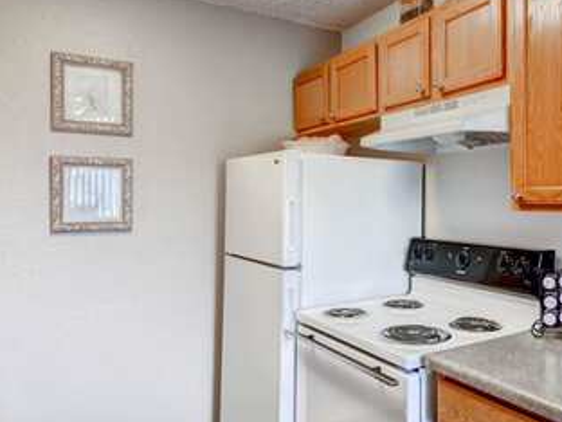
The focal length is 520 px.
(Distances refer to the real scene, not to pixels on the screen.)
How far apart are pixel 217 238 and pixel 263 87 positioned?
2.87 ft

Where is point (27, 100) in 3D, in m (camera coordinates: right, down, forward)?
(-1.05, -0.48, 2.55)

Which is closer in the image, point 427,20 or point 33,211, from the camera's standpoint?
point 427,20

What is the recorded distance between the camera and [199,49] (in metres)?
2.83

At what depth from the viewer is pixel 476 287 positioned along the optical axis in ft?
6.78

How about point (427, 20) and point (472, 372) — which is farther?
point (427, 20)

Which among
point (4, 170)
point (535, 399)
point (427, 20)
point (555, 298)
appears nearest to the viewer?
point (535, 399)

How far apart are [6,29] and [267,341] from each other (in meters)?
1.73

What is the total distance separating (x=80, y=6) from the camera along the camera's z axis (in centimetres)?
262

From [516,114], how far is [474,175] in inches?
26.6

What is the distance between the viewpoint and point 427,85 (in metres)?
1.97

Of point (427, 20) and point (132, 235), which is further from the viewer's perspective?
point (132, 235)

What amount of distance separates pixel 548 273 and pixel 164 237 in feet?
6.10

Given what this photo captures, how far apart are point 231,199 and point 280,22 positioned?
109cm

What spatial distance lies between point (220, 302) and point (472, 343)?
159cm

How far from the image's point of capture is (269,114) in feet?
9.81

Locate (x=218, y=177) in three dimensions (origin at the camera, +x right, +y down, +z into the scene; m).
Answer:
(-0.30, -0.18, 2.87)

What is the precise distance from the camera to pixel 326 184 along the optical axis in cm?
222

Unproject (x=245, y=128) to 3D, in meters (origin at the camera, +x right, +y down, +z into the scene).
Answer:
(-0.16, -0.45, 2.93)

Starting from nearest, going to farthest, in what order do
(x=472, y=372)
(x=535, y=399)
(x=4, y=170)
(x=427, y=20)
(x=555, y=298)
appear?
(x=535, y=399) → (x=472, y=372) → (x=555, y=298) → (x=427, y=20) → (x=4, y=170)

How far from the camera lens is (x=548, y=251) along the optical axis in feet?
5.65

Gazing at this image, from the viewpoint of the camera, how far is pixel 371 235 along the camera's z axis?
7.68ft

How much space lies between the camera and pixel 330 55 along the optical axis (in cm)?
316
